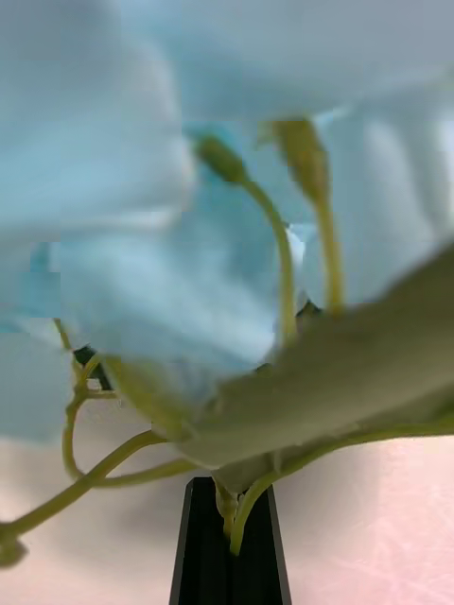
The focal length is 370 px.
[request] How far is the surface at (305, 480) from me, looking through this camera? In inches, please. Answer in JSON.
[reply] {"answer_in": 4.0}
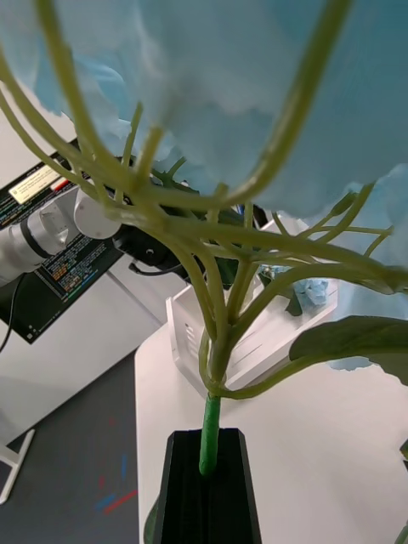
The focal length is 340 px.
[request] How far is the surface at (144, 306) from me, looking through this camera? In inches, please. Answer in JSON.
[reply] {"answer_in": 93.7}
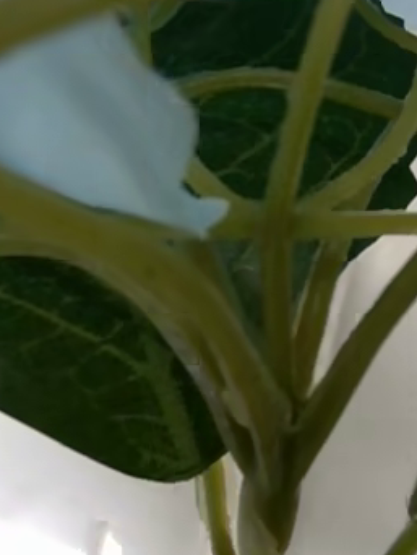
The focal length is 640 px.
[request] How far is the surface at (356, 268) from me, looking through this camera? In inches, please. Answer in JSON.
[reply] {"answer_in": 10.0}
